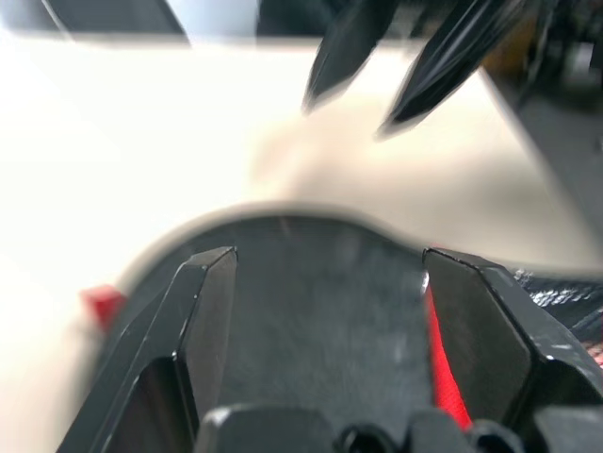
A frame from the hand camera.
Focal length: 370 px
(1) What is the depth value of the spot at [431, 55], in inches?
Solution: Roughly 5.2 inches.
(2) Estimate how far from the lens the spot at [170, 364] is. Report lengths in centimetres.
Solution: Roughly 5.9 centimetres.
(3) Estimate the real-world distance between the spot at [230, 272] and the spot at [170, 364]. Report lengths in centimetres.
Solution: Roughly 4.0 centimetres.
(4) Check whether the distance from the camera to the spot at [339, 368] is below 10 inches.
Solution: Yes.
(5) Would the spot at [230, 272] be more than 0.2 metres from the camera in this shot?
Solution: No.
